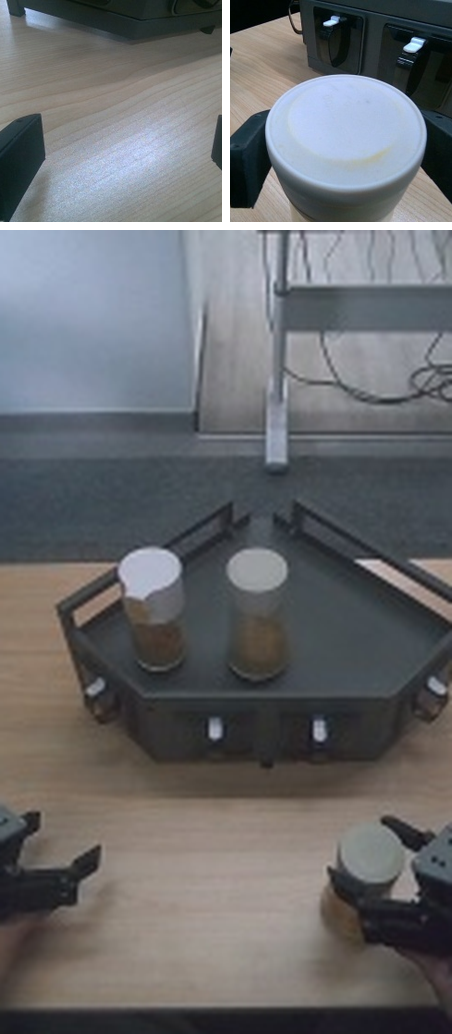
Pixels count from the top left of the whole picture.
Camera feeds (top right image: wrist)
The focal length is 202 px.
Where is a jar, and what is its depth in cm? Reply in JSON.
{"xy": [346, 139], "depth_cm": 6.4}
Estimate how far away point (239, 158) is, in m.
0.063
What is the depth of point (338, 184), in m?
0.053
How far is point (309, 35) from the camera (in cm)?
27.2
